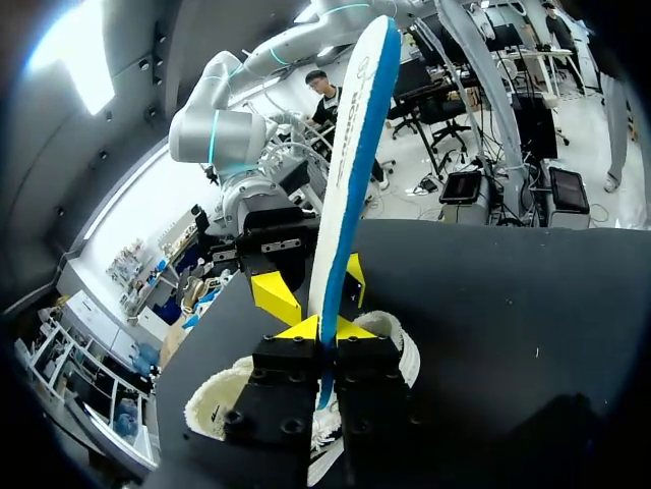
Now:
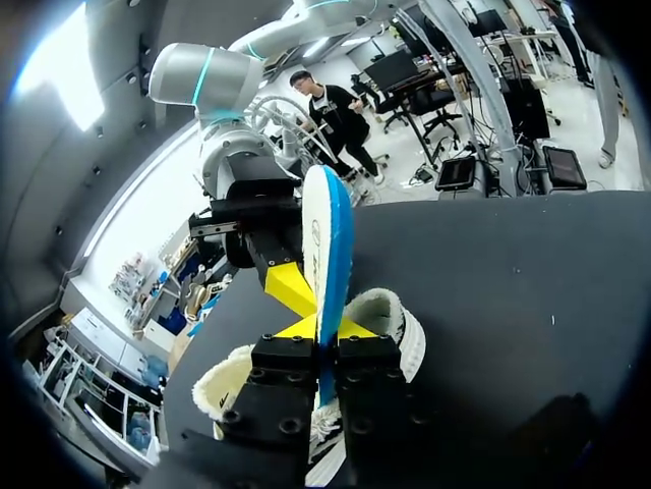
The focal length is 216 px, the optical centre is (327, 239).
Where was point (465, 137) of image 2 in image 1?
[473, 150]
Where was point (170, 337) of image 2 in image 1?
[164, 326]
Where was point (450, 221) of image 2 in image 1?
[450, 246]
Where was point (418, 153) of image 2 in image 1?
[425, 161]
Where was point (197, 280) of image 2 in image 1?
[196, 273]
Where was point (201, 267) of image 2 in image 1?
[201, 260]
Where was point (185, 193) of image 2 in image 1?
[190, 183]
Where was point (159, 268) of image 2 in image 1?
[157, 256]
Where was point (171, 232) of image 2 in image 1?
[172, 222]
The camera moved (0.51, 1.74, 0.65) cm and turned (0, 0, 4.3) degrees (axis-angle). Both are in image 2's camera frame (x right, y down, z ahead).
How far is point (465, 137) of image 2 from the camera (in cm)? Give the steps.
In image 1: (473, 150)
Lens distortion: too large to triangulate
Estimated depth ≈ 164.9 cm
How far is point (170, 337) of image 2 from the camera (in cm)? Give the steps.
In image 1: (164, 326)
Lens distortion: too large to triangulate
Estimated depth ≈ 263.0 cm
